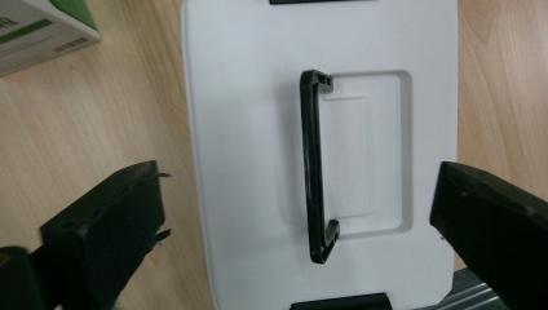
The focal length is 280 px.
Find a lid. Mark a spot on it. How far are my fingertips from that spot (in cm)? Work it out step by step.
Where the fingertips would meet: at (295, 171), depth ≈ 11.2 cm
Lid: at (239, 97), depth ≈ 17.3 cm
Ahead = object depth − fingertip depth = 17.3 − 11.2 = 6.1 cm
Right of the fingertips ≈ -3.0 cm
Down from the fingertips ≈ -4.2 cm
Straight-line distance = √(ahead² + right² + down²) = √(6.1² + (-3.0)² + (-4.2)²) = 8.0 cm
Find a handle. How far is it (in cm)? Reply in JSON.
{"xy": [313, 160], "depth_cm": 14.8}
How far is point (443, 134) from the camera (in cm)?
18.5
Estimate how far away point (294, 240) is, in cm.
18.7
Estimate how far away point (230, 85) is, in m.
0.172
